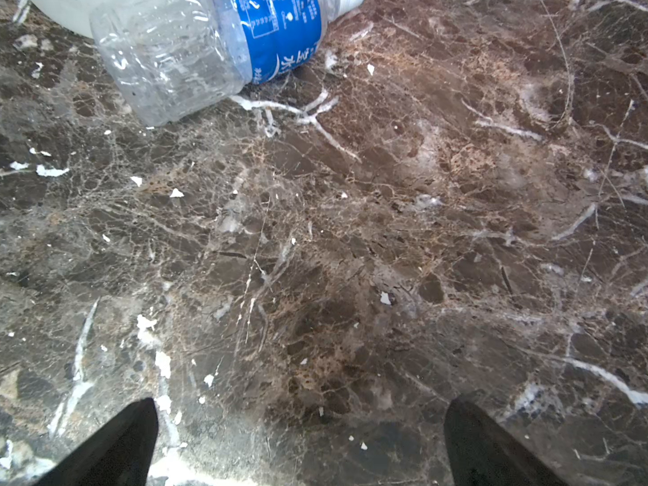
Question: How far away from the viewer does point (x=45, y=72) sit?
Answer: 20.0 cm

Question: Find the depth of point (x=127, y=52).
Answer: 14.7 cm

Question: As seen in the photo, which lies farther from the camera: point (x=399, y=211) or point (x=581, y=120)?
Answer: Point (x=581, y=120)

